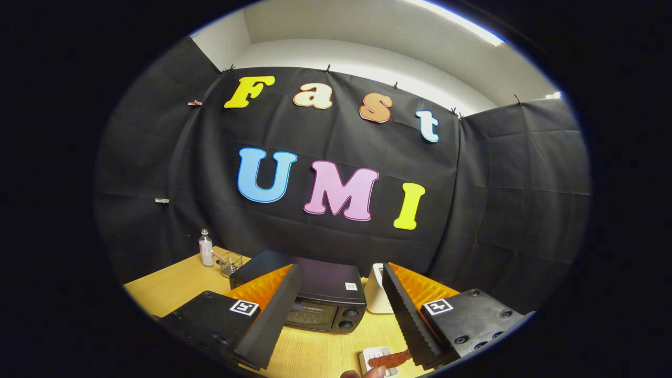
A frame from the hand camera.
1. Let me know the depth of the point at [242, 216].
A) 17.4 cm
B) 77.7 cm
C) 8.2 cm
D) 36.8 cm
B) 77.7 cm
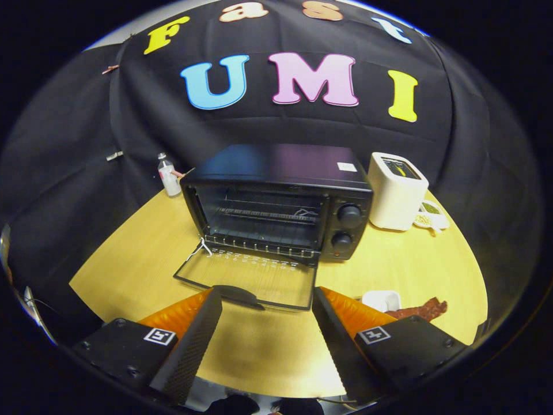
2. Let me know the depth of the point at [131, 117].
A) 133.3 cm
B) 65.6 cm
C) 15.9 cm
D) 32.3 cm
B) 65.6 cm
